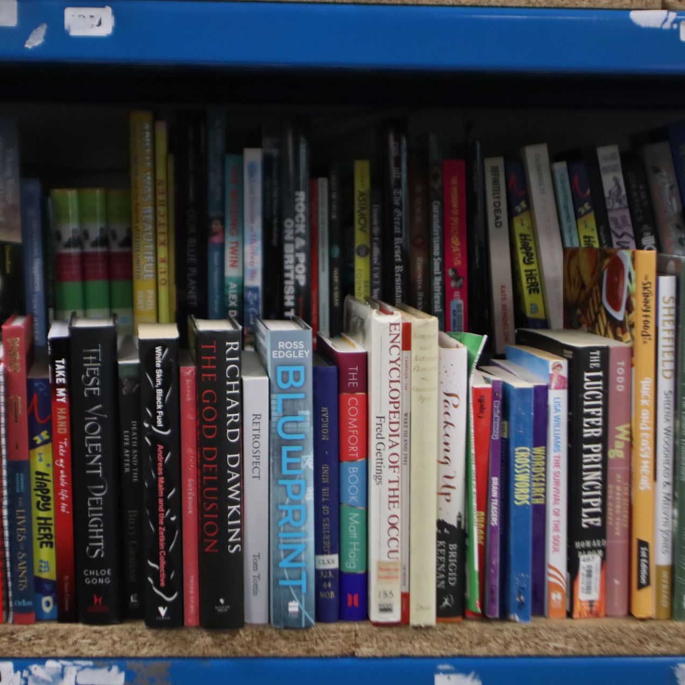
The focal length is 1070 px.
Order the point at column 326, row 311 and the yellow book spine at column 643, row 438 by distance to the camera: which is closest? The yellow book spine at column 643, row 438.
Judging from the image, how far is the yellow book spine at column 643, row 438 from the book spine at column 665, row 446? 2 centimeters.
Looking from the camera, how much further away is the point at column 518, row 259 than the point at column 171, row 552? 17 centimeters.
What's the distance from my viewpoint to the book spine at column 665, row 446? 85 centimeters.
